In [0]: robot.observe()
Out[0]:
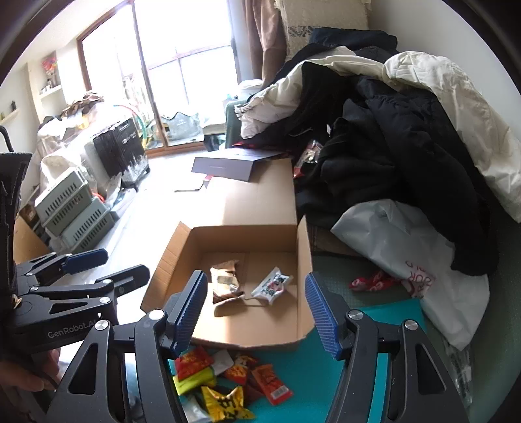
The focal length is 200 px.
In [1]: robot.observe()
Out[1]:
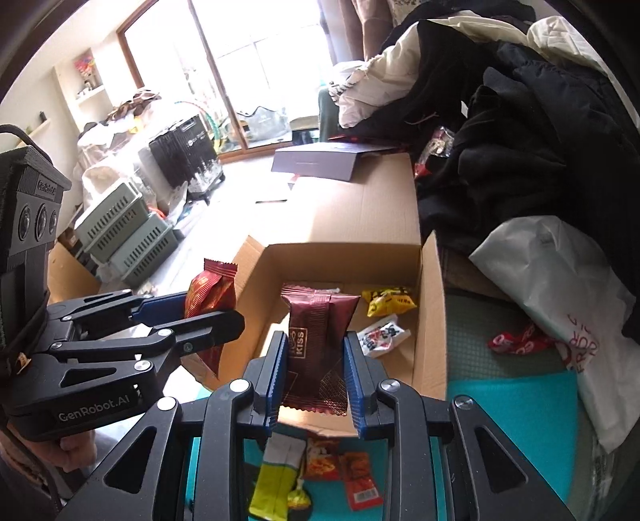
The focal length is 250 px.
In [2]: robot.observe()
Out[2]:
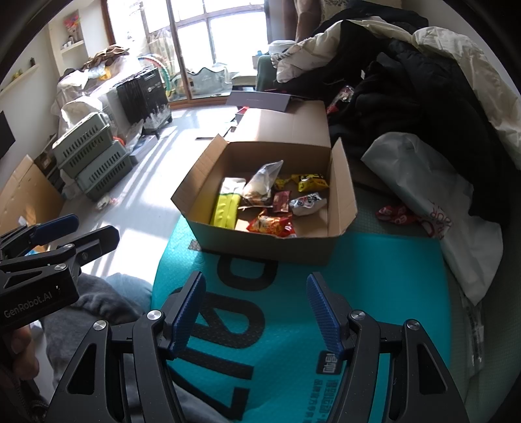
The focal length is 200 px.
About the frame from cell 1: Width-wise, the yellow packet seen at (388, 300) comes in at 0.035 meters.
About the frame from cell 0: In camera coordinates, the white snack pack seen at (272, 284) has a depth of 0.363 meters.
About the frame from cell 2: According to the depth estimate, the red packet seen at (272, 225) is 0.341 meters from the camera.
